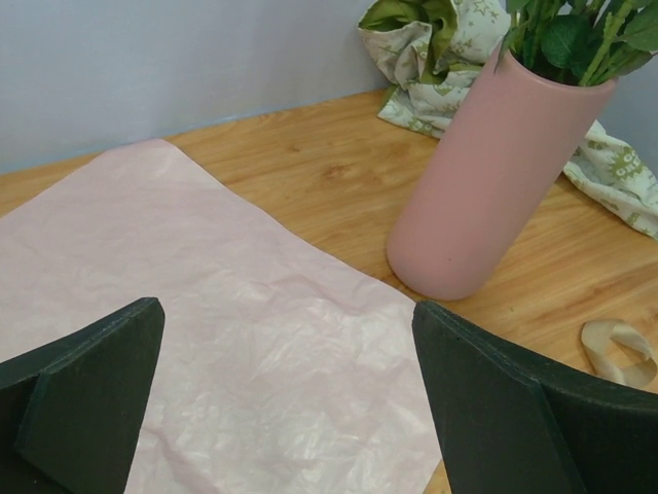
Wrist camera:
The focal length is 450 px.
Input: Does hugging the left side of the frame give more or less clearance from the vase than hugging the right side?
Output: more
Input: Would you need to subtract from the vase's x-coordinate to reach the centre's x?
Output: yes
